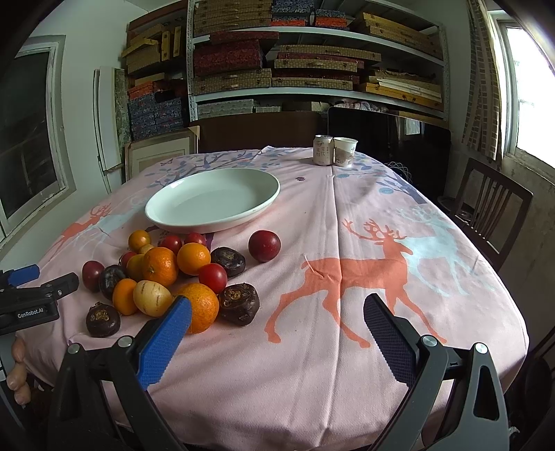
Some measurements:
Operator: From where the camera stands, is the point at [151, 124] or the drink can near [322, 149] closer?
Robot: drink can near [322, 149]
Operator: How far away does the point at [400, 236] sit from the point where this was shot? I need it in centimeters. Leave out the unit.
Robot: 29.7
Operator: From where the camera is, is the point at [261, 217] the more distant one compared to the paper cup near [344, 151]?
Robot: no
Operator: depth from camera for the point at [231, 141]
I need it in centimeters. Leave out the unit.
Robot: 130.5
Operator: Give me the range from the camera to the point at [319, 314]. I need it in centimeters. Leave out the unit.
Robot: 18.8
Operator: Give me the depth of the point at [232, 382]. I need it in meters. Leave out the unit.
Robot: 0.127
